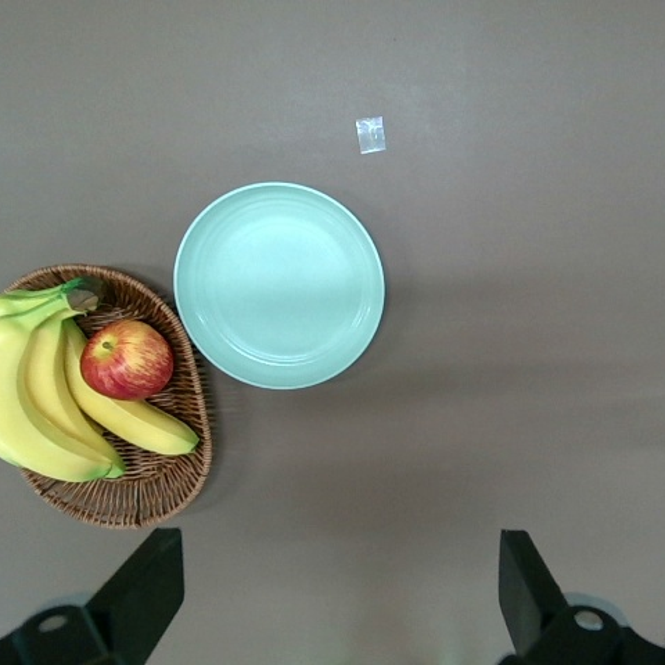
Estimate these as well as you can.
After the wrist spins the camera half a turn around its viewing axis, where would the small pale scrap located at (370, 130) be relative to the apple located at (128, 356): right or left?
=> left
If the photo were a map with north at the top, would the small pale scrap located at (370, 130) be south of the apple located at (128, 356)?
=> no
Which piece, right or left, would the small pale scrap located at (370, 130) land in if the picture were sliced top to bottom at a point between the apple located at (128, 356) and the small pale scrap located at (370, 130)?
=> right
